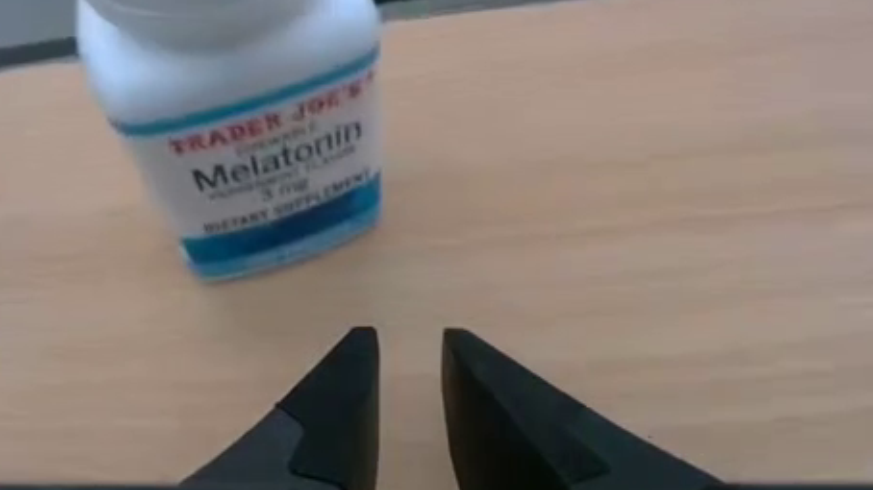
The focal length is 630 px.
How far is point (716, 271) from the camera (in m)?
0.139
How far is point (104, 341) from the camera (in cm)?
13.7
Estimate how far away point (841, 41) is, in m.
0.173
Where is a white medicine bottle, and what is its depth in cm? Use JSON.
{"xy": [229, 83], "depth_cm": 9.9}
